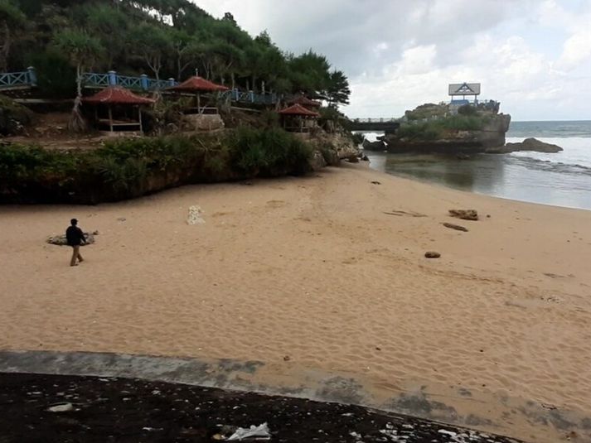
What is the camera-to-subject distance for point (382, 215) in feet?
53.3

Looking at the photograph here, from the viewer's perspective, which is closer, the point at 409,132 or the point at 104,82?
the point at 104,82

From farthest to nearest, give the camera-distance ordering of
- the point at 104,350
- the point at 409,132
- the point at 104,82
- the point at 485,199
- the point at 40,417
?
the point at 409,132 > the point at 104,82 > the point at 485,199 > the point at 104,350 > the point at 40,417

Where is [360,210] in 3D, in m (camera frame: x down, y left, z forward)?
(-0.43, -2.61, 17.08)

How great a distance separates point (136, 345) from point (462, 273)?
6.79 m

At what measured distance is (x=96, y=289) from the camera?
889 cm

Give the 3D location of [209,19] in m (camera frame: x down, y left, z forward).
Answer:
(-20.75, 8.72, 45.65)

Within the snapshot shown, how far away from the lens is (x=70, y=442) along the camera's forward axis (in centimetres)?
371

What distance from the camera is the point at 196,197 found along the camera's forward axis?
1907 centimetres

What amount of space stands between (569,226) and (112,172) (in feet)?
55.4

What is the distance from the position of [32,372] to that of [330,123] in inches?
1359

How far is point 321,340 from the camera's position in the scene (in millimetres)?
6474

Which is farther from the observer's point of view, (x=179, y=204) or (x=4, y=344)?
(x=179, y=204)

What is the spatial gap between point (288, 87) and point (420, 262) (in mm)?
27106

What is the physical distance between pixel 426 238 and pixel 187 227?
7.55m

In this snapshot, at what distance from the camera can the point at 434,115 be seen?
246 feet

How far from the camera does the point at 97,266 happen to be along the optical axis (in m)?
10.5

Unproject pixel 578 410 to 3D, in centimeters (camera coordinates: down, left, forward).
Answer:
(207, -311, 456)

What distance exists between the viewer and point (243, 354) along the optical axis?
613 cm

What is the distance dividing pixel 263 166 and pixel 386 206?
745 cm

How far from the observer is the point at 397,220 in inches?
608

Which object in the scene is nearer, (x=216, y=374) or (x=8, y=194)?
(x=216, y=374)

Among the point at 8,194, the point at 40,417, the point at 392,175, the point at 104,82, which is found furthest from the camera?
the point at 392,175
